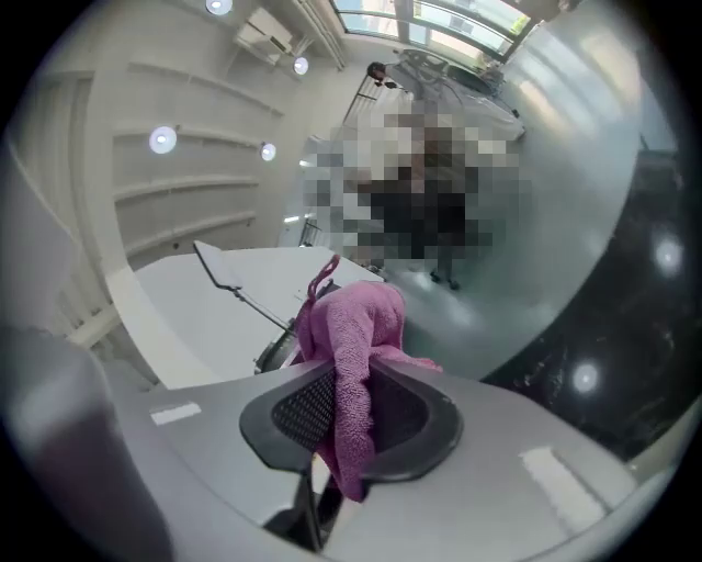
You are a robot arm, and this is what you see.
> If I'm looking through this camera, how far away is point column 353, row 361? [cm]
9.3
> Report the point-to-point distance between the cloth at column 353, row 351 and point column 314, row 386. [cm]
3.1
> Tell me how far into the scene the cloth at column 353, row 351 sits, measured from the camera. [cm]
9.5
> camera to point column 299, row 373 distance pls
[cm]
7.7
